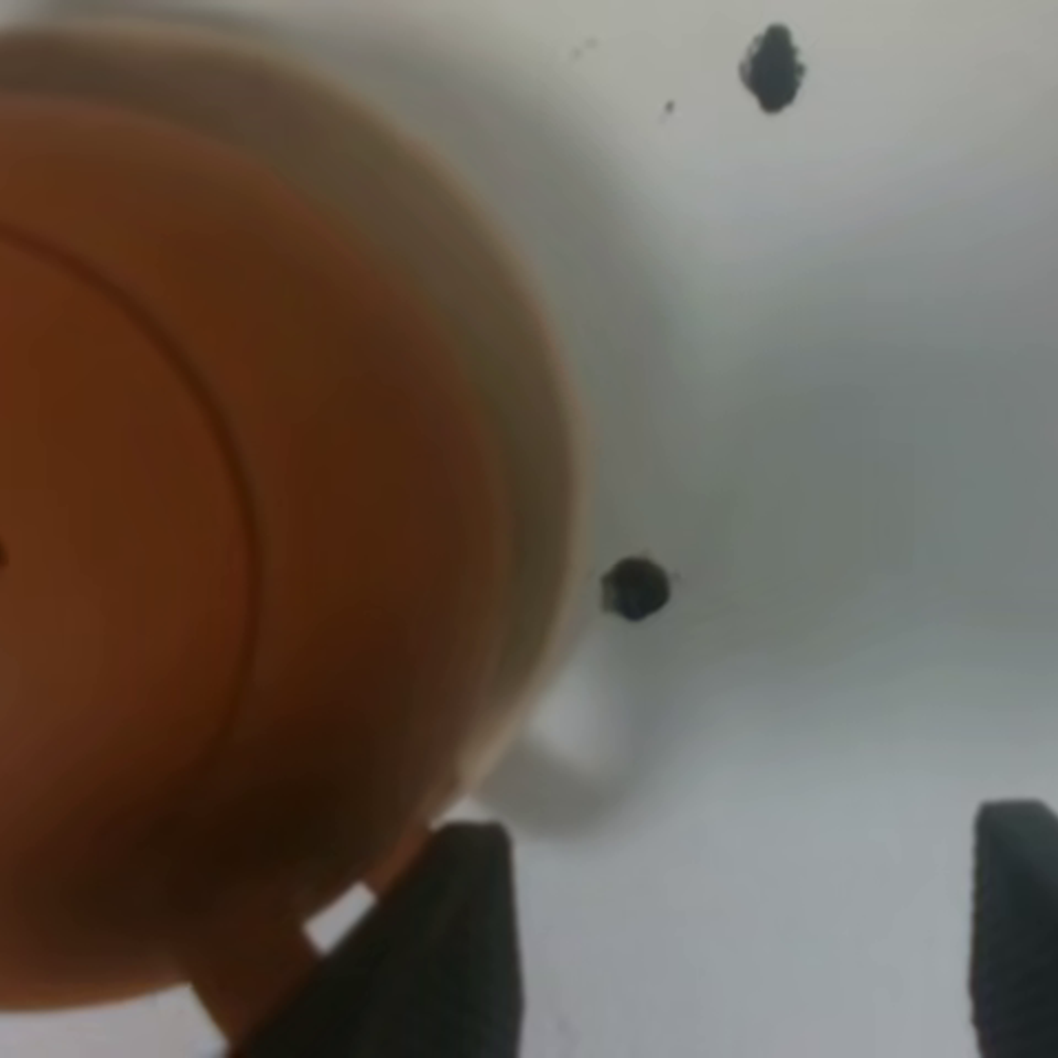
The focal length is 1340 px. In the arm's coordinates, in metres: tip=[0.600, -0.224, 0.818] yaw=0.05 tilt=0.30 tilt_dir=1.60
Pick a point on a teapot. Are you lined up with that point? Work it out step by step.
Teapot: pixel (173, 549)
Going straight down, the gripper lands at: (683, 713)
Gap right in the image ≈ -0.045 m
Gap up in the image ≈ 0.029 m
Image right, in the arm's axes = (cos(yaw), sin(yaw)) = (cos(0.05), sin(0.05)) = (0.999, 0.050)
Image up, in the arm's axes = (-sin(yaw), cos(yaw)) = (-0.050, 0.999)
Move = gap right × image right + gap up × image up = -0.045 × (0.999, 0.050) + 0.029 × (-0.050, 0.999) = (-0.046, 0.027) m
Target = tip + move = (0.600, -0.224) + (-0.046, 0.027) = (0.554, -0.197) m
Distance to move = √((-0.046)² + 0.027²) = 0.053 m
Lined up (within 0.02 m)? 0.053 ≥ 0.02, so no
